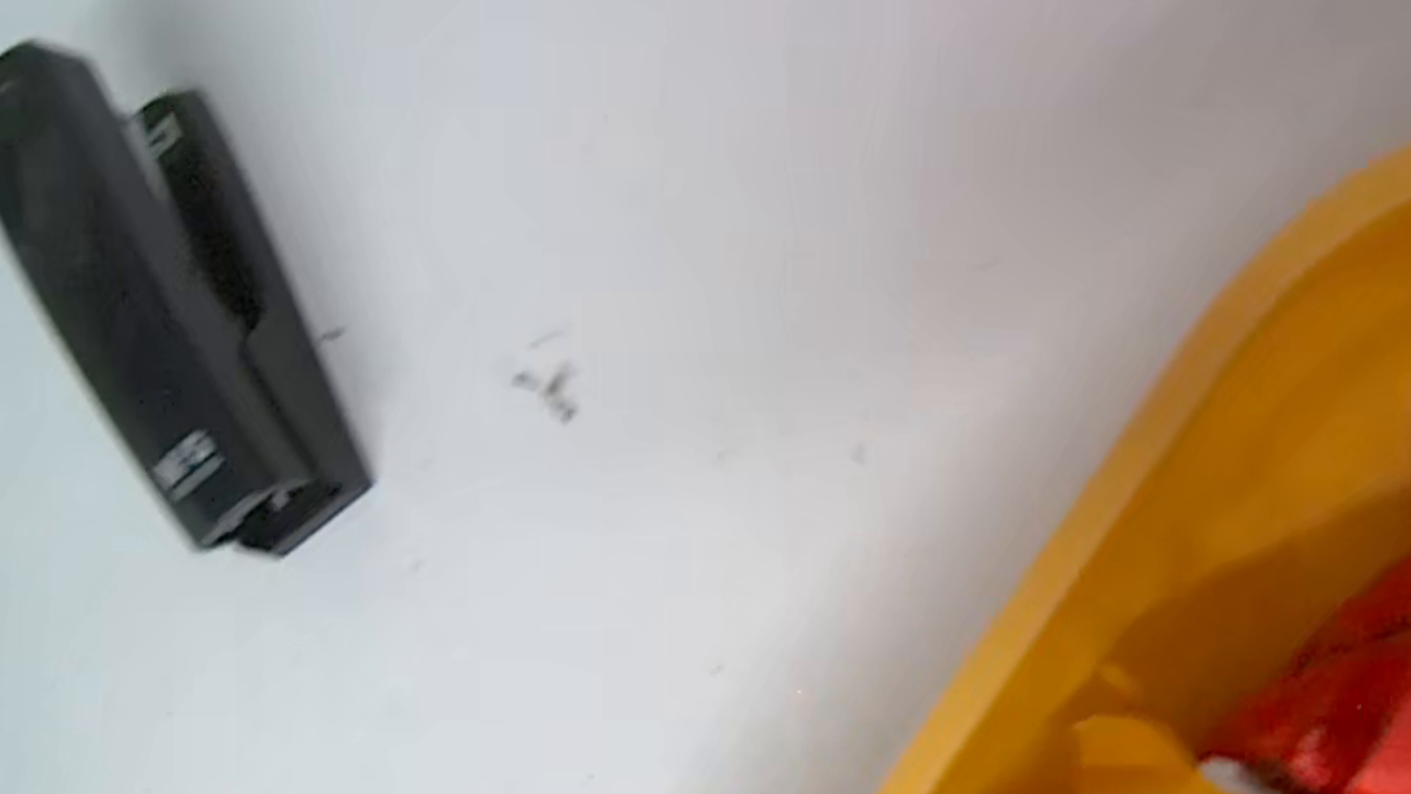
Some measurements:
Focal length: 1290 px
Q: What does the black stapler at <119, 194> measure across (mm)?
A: 46 mm
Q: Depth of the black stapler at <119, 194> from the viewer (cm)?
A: 24.9 cm
